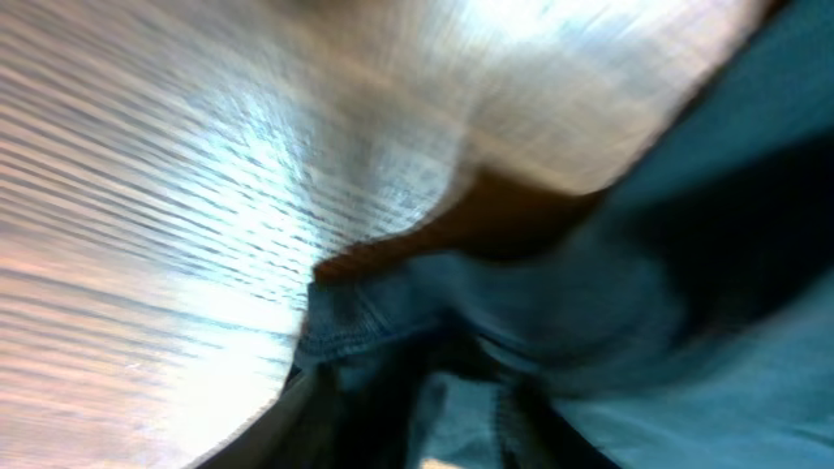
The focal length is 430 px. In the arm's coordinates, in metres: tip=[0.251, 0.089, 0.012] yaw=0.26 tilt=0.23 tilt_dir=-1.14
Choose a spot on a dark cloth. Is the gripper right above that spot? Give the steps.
Dark cloth: pixel (639, 344)
Going straight down, the gripper lands at: (412, 330)
Offset right in the picture ≈ 0.055 m
Offset up in the picture ≈ 0.002 m
Picture right, in the arm's axes = (cos(yaw), sin(yaw)) = (cos(0.26), sin(0.26)) = (0.966, 0.257)
Picture up, in the arm's axes = (-sin(yaw), cos(yaw)) = (-0.257, 0.966)
Move = offset right × picture right + offset up × picture up = 0.055 × (0.966, 0.257) + 0.002 × (-0.257, 0.966) = (0.053, 0.016) m
Target = tip + move = (0.251, 0.089) + (0.053, 0.016) = (0.304, 0.105) m
Distance to move = √(0.053² + 0.016²) = 0.055 m
Lined up (within 0.02 m)? 0.055 ≥ 0.02, so no
